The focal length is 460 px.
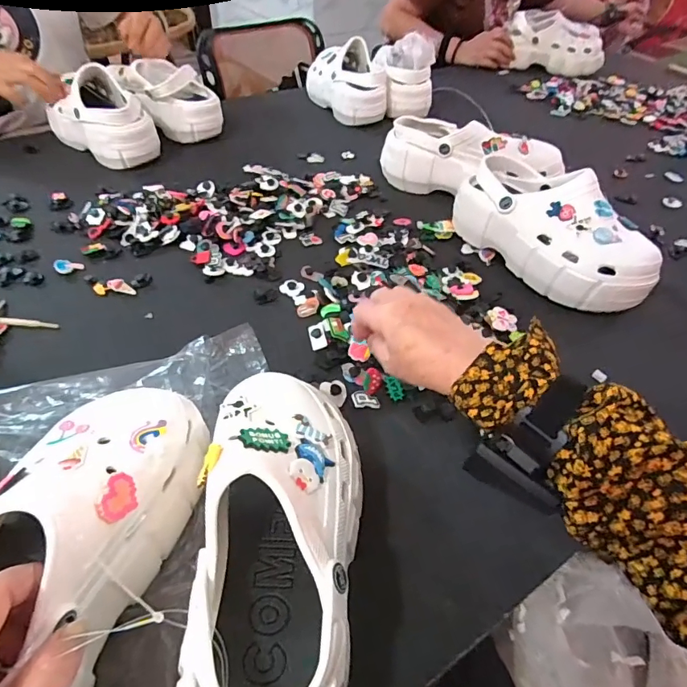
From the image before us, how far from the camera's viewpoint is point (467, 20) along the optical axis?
1.333 m

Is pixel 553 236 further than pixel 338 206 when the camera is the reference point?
No

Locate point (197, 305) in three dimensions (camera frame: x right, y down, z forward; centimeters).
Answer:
(-16.7, -4.4, 52.1)

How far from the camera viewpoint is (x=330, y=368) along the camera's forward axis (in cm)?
45.8

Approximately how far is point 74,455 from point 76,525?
0.056 metres

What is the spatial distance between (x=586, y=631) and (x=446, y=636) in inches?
25.18

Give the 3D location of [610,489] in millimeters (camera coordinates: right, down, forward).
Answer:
(164, 90, 280)

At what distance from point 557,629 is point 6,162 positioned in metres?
1.158

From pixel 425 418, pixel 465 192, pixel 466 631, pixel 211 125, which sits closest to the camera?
pixel 466 631

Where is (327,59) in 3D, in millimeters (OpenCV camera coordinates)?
(-32, -580, 931)

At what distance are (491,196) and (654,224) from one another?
0.320 meters

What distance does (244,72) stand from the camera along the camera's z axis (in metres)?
1.642

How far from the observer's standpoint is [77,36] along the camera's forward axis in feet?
3.046

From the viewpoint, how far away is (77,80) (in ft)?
2.331

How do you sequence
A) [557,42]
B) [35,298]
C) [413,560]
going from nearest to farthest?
[413,560]
[35,298]
[557,42]

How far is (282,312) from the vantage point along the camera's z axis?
51.7 cm

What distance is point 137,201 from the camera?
2.076 ft

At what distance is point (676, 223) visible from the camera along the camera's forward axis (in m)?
0.695

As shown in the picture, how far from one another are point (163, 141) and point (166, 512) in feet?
2.246

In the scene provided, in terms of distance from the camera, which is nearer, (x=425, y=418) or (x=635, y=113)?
(x=425, y=418)

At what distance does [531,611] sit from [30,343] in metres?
0.808

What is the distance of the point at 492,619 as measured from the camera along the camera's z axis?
1.052 feet

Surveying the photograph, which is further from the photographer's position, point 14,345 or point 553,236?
point 553,236
